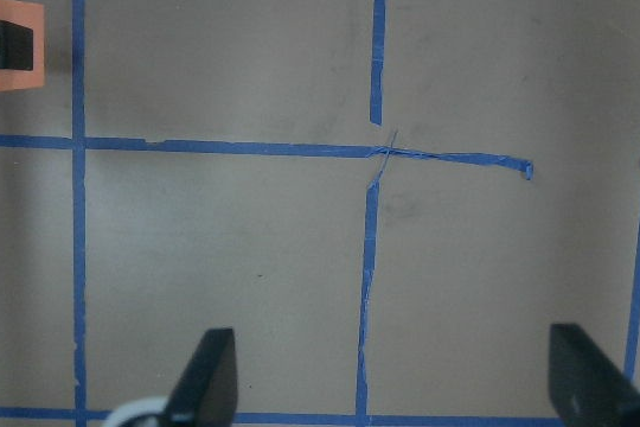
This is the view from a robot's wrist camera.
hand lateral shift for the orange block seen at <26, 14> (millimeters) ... left by 242
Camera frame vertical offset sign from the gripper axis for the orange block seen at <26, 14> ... up
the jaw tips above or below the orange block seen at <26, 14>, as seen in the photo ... below
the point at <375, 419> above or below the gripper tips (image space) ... below
